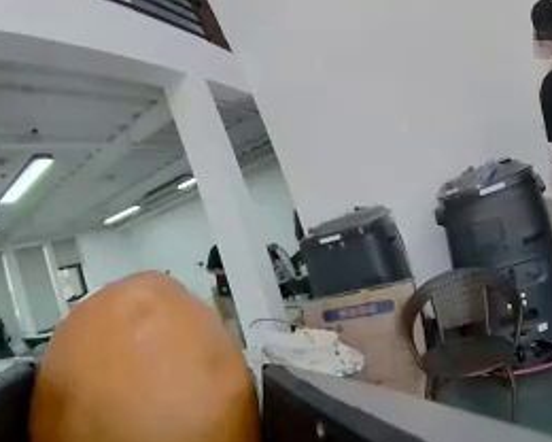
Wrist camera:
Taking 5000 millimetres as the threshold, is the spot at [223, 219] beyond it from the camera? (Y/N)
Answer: N
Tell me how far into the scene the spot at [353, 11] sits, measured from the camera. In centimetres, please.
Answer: 233.7 centimetres
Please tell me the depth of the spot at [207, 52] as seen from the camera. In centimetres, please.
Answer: 233.6 centimetres
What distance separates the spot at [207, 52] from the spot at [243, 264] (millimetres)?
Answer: 1652 millimetres
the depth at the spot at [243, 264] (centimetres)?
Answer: 197.2 centimetres
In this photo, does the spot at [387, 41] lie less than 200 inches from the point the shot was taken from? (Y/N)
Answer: Y
